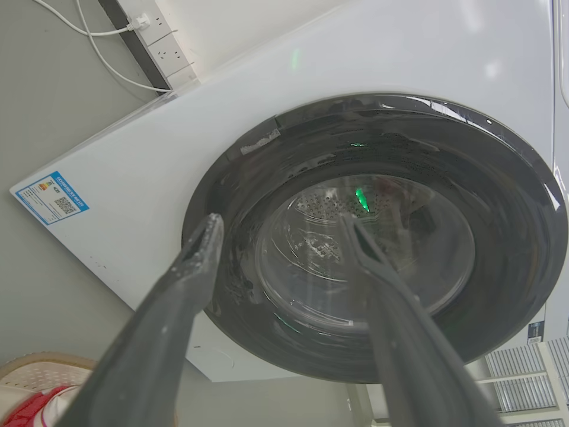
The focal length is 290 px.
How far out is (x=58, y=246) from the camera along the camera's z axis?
52.3 centimetres

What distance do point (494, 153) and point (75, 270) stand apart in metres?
0.67

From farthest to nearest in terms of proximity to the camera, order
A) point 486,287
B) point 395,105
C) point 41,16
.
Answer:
point 41,16 > point 486,287 > point 395,105

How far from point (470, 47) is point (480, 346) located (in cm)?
42.0

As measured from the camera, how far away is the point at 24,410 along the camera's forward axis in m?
0.37

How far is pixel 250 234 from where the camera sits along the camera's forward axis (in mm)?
403

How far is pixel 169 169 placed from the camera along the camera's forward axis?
37.7 centimetres

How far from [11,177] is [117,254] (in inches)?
9.10

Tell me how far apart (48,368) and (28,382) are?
5.8cm

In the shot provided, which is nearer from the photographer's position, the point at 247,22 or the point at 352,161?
the point at 352,161

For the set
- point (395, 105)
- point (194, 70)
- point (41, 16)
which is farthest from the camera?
point (194, 70)

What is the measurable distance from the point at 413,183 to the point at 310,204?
0.452ft

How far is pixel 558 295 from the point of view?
17.68 inches

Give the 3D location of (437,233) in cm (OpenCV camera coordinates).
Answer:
(21.4, 2.8, 40.4)

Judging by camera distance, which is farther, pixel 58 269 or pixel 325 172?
pixel 58 269

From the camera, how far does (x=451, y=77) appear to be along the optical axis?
26.5 cm

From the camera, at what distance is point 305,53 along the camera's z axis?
274mm

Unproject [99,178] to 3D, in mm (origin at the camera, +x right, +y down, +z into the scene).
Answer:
(-261, -49, 405)

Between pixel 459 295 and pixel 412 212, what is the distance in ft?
0.49

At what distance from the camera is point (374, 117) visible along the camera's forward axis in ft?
0.91

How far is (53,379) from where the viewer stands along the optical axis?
0.38m

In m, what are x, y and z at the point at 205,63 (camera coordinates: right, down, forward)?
(-0.254, -0.482, 0.909)
